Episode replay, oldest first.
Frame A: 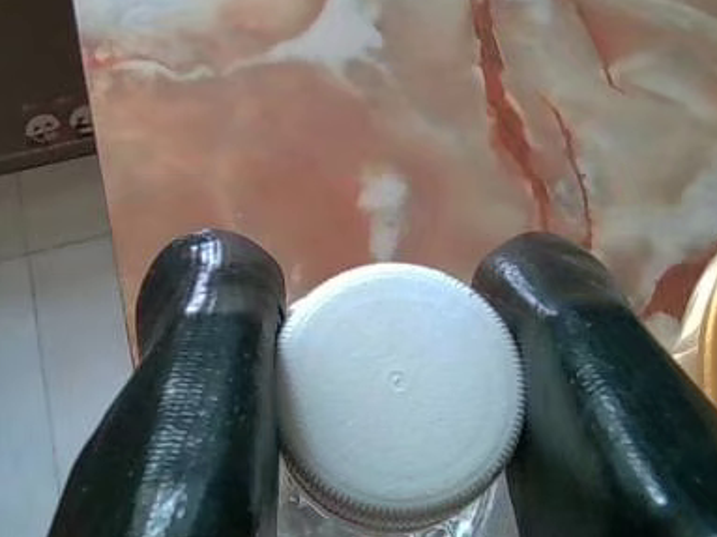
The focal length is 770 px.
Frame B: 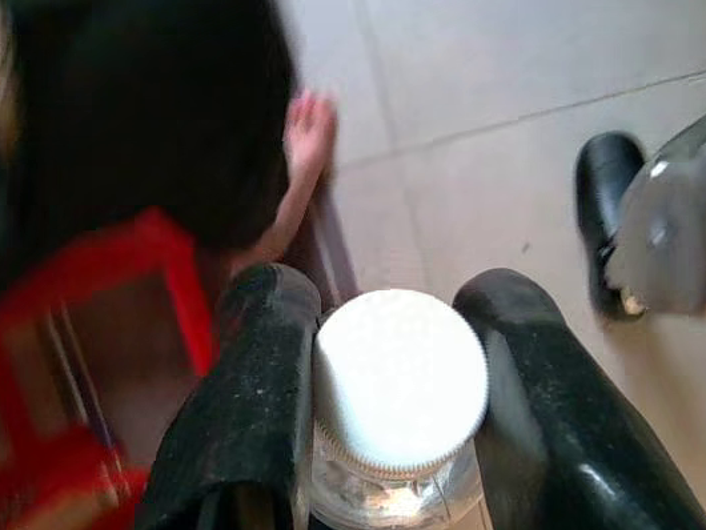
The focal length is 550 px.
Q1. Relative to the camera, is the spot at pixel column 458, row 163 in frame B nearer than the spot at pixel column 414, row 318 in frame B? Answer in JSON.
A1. {"answer": false}

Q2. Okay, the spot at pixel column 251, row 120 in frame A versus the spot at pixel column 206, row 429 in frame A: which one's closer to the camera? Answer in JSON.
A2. {"answer": "spot at pixel column 206, row 429 in frame A"}

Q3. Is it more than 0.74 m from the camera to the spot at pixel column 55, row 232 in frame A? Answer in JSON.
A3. {"answer": true}

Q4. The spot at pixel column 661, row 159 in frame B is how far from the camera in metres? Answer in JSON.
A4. {"answer_m": 0.272}

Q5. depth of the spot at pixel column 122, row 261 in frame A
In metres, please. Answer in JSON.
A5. {"answer_m": 0.236}

